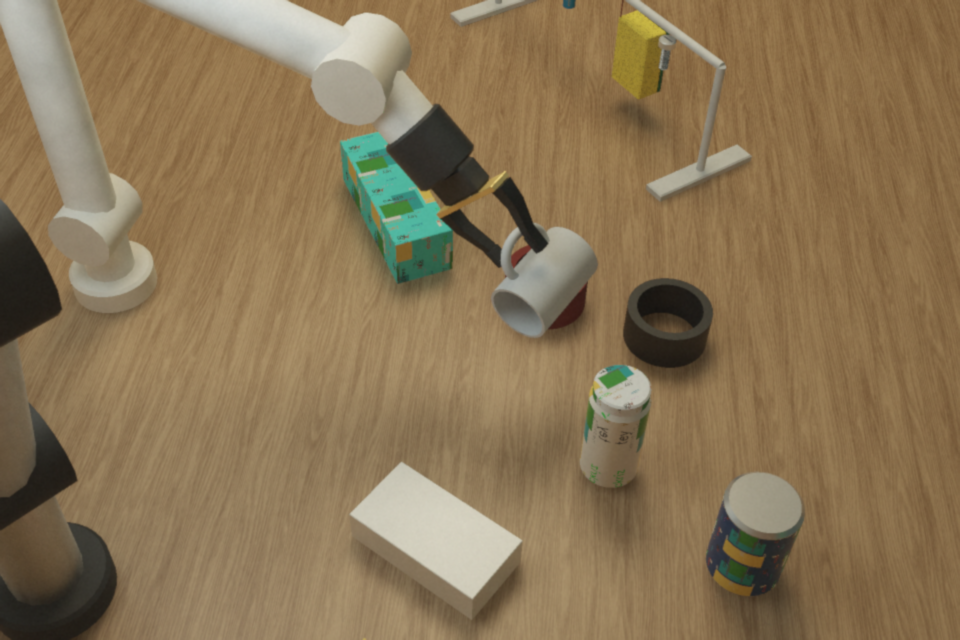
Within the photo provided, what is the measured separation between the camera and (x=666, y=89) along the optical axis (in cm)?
165.9

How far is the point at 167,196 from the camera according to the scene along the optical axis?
1.48 m

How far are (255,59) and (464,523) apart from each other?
89.3 centimetres

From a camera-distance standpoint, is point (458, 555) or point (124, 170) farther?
point (124, 170)

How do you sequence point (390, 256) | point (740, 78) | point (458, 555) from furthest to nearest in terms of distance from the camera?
point (740, 78), point (390, 256), point (458, 555)

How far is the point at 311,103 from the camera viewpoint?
1.62 metres

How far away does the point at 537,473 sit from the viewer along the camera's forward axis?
118.8 cm

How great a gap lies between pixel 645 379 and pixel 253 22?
19.67 inches

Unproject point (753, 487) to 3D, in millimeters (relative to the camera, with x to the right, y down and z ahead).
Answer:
(253, 155, 1048)

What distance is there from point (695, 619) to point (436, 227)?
54.4cm

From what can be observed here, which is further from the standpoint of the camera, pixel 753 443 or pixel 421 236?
pixel 421 236

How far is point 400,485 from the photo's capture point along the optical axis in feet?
3.69

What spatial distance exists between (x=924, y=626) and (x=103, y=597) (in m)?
0.78

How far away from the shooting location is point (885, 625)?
1076 millimetres

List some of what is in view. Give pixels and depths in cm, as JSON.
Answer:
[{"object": "box", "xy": [436, 539], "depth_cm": 108.4}]

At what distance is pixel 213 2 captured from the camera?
102.7 centimetres

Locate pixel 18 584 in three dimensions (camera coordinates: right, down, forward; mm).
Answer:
(-411, 236, 1009)

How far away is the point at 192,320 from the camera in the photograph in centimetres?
132.7
